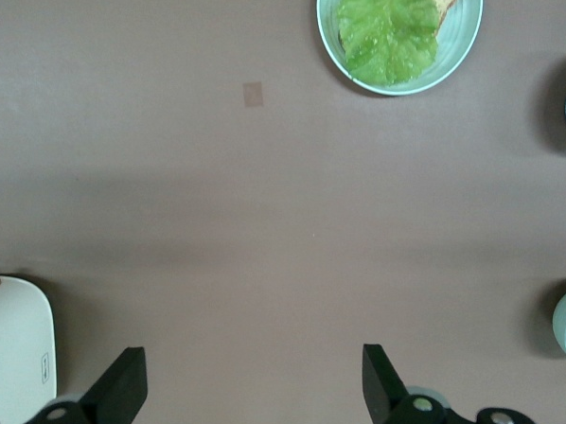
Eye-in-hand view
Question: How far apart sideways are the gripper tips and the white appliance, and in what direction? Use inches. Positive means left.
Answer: 12.0

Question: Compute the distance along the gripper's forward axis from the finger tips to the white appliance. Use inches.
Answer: 10.1

